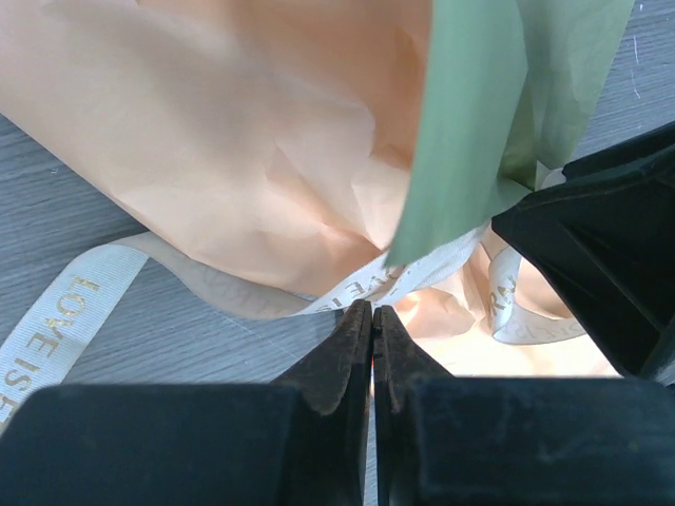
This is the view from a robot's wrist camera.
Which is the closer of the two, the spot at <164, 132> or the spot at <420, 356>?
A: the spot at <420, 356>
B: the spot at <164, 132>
A
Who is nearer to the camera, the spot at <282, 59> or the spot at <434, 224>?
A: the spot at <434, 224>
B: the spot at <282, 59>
A
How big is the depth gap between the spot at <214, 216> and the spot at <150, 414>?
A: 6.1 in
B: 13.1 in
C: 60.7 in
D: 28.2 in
A
